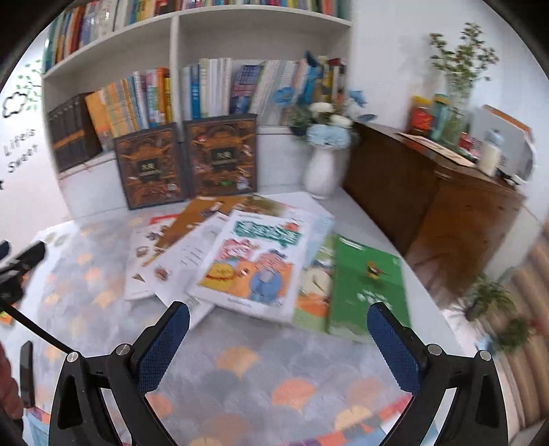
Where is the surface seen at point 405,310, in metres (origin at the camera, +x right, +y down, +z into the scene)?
(0.236, 0.123, 0.321)

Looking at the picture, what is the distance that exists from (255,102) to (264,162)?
0.188 metres

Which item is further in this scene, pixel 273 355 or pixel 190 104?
pixel 190 104

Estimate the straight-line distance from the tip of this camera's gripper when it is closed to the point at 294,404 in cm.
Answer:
18.8

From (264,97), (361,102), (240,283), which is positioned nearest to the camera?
(240,283)

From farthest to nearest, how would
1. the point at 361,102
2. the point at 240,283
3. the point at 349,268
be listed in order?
the point at 361,102
the point at 349,268
the point at 240,283

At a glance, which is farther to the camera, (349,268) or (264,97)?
(264,97)

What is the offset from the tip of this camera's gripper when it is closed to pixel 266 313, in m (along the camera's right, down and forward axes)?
(-0.016, 0.063, 0.159)

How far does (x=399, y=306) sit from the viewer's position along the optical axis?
32.6cm

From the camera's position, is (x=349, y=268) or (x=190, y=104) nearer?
(x=349, y=268)

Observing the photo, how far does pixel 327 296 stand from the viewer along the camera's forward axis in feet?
1.080

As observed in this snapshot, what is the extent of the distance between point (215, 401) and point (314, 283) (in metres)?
0.241

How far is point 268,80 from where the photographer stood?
469mm

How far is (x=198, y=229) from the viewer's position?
420 millimetres

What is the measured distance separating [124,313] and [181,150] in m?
0.427

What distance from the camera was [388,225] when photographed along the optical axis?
48.4cm

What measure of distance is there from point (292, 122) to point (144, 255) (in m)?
0.502

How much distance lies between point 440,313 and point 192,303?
46.2 centimetres

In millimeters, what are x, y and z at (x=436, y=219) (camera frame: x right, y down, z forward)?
(364, -54, 379)

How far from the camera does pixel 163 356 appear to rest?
0.073 meters

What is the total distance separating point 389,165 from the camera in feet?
1.426

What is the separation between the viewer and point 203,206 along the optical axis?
0.514 m

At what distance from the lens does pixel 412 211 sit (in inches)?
15.59

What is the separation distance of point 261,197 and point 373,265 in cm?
31.3

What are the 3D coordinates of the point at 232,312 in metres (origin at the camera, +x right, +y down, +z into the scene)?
(-0.068, 0.108, 0.312)

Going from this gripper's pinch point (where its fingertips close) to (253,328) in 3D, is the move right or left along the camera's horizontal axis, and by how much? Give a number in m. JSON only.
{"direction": "left", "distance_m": 0.036}

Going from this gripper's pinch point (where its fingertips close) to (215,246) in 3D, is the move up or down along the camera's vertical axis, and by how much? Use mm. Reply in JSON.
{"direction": "up", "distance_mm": 31}
